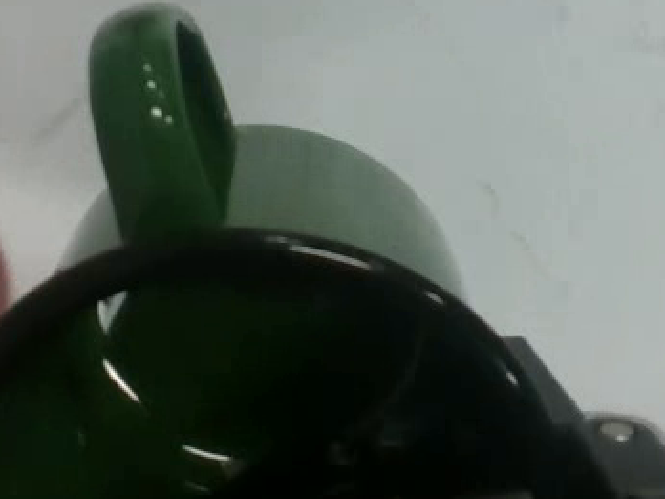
From this vantage point, how far off is the point at (618,209)?
~0.330 metres
depth from camera for the point at (516,262)
~0.334 metres
Depth reading at the point at (490,130)?
~0.327 metres
what depth is the point at (612,236) at
~0.332 metres
